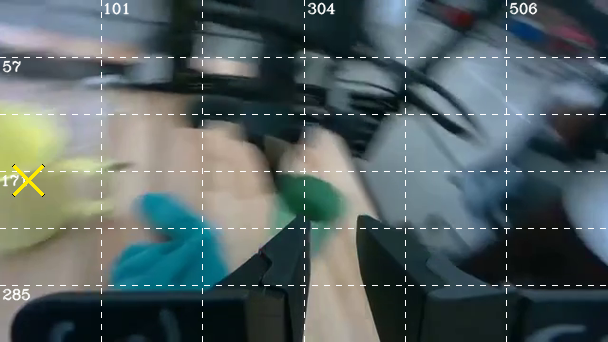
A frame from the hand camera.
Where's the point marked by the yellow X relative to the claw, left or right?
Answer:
Left.
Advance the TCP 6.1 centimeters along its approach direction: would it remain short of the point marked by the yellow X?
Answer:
Yes.
